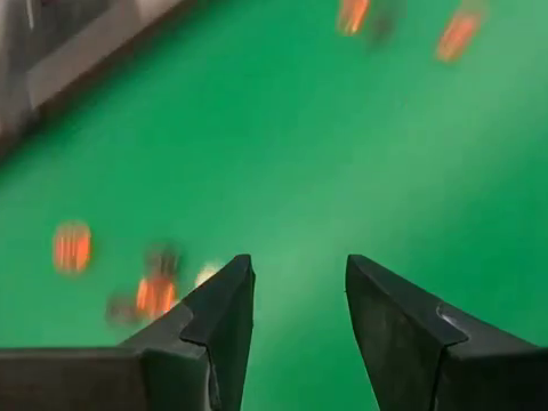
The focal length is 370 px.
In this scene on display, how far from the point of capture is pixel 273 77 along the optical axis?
0.27m

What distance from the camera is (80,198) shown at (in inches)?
9.37

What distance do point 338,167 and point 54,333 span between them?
0.20 m

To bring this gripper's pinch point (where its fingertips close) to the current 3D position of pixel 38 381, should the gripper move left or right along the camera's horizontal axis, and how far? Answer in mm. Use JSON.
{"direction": "left", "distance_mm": 31}

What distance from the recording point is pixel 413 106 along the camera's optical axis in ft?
0.85

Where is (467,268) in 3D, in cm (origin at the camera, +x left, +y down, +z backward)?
(-11.2, 3.7, -21.5)

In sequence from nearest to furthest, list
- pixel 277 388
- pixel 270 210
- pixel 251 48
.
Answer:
pixel 277 388 → pixel 270 210 → pixel 251 48

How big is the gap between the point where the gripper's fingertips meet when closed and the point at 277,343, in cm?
10.8

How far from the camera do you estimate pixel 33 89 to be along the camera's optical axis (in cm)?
25.4

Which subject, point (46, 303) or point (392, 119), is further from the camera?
point (392, 119)

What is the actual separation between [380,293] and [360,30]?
259 millimetres

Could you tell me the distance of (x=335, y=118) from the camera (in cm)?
25.5

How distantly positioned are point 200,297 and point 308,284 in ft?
0.47

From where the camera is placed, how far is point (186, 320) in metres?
0.07

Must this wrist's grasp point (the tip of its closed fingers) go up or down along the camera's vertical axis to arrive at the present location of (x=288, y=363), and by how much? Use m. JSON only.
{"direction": "down", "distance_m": 0.065}

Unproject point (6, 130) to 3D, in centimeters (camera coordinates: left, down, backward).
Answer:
(18.4, -5.1, -24.7)

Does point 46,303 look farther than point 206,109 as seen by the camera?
No

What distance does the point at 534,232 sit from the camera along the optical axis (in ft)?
0.73

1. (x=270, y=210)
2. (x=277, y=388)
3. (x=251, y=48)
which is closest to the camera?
(x=277, y=388)

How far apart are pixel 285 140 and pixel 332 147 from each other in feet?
0.10

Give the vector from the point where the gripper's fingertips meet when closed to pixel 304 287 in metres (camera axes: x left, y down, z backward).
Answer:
(-0.010, 0.027, -0.103)

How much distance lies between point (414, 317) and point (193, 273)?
169 millimetres

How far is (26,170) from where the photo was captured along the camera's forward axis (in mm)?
246

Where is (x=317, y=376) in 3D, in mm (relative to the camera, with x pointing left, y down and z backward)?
(-23, 91, -196)

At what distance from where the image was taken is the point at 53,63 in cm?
25.7

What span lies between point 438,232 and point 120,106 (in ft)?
0.75

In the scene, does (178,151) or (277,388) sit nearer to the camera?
(277,388)
